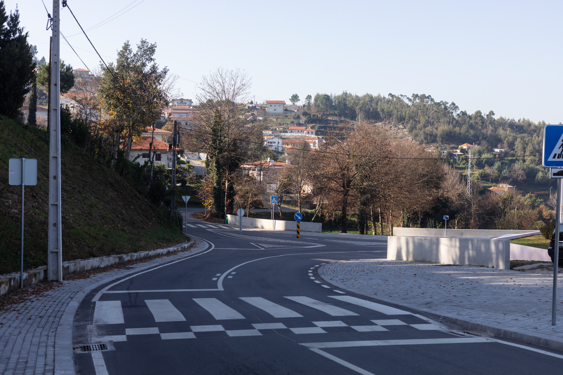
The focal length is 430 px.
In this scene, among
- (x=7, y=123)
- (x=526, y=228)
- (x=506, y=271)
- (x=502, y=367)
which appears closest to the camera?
(x=502, y=367)

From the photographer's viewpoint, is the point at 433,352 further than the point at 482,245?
No

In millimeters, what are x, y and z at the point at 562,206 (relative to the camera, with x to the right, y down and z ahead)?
(31128, 2129, 48031)

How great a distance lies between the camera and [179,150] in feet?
194

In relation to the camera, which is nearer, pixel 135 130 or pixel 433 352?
pixel 433 352

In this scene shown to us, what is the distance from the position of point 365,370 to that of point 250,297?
212 inches

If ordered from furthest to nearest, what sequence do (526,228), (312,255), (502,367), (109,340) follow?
1. (526,228)
2. (312,255)
3. (109,340)
4. (502,367)

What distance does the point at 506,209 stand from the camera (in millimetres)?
65438

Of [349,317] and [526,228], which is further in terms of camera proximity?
[526,228]

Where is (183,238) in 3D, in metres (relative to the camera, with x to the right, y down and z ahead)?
(-6.55, 3.40, 29.03)

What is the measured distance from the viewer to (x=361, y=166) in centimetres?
4453

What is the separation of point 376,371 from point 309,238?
108 ft

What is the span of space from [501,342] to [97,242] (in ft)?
47.1

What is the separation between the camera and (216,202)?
53.4 m

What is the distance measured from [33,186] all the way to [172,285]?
28.5ft

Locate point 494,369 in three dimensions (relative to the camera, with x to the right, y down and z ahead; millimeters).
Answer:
(2534, 2160, 5160)

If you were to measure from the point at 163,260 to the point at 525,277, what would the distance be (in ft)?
45.4

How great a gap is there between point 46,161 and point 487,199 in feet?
214

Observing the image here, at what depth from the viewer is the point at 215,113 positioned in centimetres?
5116

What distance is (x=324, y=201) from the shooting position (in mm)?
51625

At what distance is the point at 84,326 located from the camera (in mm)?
6973

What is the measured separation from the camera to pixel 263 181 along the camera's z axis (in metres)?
59.8

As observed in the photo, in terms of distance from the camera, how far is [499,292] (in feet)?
34.8
